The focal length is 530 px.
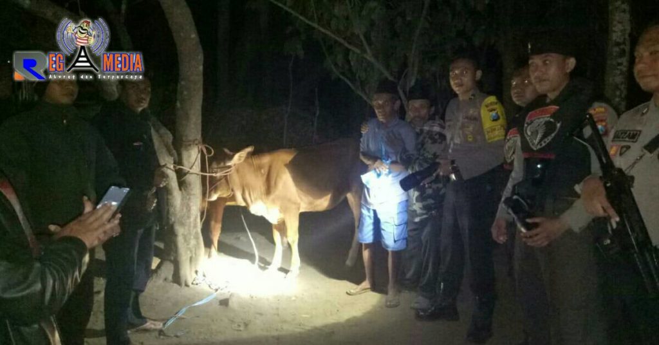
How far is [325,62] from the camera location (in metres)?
9.98

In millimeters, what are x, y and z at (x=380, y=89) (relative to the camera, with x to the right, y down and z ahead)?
(535, -864, 5500)

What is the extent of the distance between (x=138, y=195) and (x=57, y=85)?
124 cm

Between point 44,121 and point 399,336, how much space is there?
11.0ft

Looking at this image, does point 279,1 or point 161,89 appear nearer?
point 279,1

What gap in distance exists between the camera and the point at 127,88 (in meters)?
4.57

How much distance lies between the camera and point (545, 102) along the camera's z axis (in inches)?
135

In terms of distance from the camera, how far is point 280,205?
6480mm

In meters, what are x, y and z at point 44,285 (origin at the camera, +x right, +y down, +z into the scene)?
(-0.96, 0.38, 1.78)

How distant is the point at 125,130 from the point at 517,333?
3852mm

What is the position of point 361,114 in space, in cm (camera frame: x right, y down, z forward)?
(94, -172, 1554)

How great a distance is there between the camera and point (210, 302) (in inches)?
216

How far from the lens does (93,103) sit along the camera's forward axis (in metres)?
11.0

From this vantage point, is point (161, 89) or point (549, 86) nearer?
point (549, 86)

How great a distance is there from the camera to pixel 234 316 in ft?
17.1

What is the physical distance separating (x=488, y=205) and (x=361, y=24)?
434 cm

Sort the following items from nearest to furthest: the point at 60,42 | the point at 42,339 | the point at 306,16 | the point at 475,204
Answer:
the point at 42,339 < the point at 475,204 < the point at 60,42 < the point at 306,16

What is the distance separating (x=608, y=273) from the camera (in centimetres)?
302

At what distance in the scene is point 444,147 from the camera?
16.7ft

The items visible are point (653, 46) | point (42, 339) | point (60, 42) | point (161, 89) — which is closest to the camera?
point (42, 339)

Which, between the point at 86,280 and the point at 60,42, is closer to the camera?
the point at 86,280

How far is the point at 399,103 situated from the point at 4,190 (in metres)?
4.37

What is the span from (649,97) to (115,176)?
8.59m
